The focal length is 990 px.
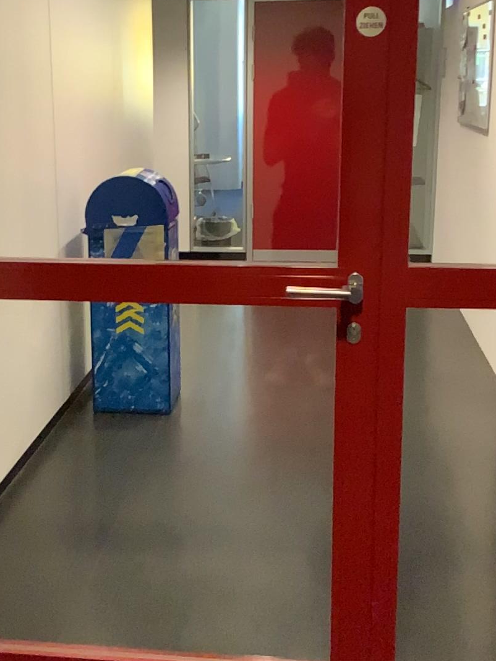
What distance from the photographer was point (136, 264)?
7.41ft

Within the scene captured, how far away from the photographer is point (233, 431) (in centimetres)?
430

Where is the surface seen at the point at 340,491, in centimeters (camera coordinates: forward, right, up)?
(229, 21, -37)

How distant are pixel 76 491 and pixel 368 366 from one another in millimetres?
1797

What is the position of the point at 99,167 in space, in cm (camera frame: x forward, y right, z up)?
(489, -75, 82)

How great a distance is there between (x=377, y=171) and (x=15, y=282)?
846mm

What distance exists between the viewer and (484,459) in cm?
404

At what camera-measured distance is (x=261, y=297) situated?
85.1 inches

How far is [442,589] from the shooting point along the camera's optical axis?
3.00 meters

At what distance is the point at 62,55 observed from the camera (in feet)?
13.7

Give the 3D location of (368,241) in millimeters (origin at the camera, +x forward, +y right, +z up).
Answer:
(2145, 259, 193)

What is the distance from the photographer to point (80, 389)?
15.4 feet

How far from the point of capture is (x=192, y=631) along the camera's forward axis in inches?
107

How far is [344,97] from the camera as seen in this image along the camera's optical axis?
6.91 feet
